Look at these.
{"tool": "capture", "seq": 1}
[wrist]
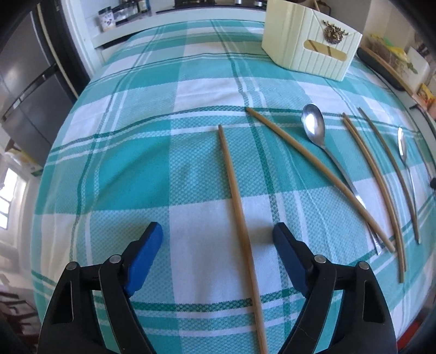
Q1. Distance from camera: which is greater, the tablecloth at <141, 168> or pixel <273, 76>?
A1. Pixel <273, 76>

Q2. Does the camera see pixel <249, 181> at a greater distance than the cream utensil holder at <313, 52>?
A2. No

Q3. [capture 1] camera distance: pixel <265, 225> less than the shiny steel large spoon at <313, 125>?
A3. Yes

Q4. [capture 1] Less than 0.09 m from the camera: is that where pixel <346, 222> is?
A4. No

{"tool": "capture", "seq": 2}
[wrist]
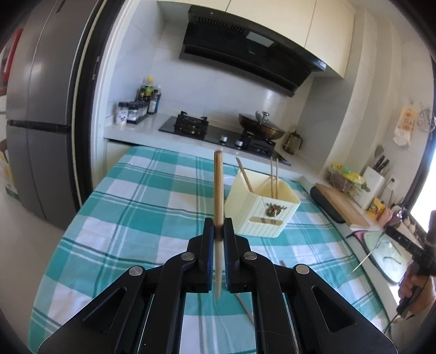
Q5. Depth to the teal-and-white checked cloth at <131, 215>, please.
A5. 0.343 m

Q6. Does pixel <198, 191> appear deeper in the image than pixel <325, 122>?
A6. No

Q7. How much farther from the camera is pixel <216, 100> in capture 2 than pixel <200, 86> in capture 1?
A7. 0.944 m

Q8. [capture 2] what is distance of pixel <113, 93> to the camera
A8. 0.570 m

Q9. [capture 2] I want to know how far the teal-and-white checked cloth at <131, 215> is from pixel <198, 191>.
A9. 0.227 m

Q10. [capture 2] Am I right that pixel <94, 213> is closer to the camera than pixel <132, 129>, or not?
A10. Yes

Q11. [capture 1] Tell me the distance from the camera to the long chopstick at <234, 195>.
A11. 0.124 m

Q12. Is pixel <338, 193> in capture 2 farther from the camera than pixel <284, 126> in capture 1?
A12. Yes

